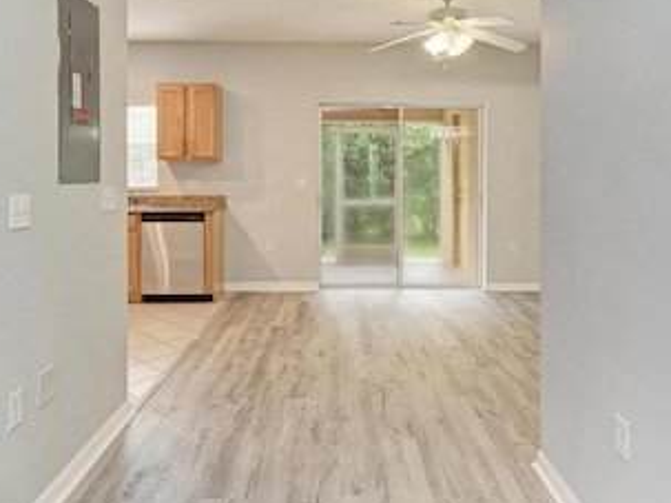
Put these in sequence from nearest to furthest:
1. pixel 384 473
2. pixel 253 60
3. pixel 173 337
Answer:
pixel 384 473
pixel 173 337
pixel 253 60

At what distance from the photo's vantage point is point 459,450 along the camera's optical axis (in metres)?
2.98

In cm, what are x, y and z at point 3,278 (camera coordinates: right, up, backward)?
(-107, -7, -210)

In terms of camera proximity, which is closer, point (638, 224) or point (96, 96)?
point (638, 224)

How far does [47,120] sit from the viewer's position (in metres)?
2.37

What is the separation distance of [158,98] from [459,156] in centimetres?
336

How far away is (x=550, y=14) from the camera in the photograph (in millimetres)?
2390

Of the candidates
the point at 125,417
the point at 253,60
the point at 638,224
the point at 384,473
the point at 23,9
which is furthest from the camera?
the point at 253,60

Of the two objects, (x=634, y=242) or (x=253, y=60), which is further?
(x=253, y=60)

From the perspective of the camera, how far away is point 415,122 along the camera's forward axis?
689 centimetres

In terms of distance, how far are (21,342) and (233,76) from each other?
4.94m

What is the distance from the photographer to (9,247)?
213 centimetres

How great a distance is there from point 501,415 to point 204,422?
152cm

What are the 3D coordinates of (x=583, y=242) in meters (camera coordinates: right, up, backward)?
(0.87, 0.04, -2.19)

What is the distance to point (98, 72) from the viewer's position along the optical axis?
111 inches

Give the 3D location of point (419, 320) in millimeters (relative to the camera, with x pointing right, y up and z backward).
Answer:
(742, -566, -5591)

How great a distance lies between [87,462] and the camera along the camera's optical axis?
9.22ft

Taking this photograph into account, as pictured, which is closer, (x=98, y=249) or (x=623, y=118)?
(x=623, y=118)

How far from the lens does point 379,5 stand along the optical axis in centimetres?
499

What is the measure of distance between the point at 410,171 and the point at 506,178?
104 centimetres

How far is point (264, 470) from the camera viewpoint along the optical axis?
2785mm

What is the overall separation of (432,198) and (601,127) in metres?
5.12

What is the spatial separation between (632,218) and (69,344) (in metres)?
2.15
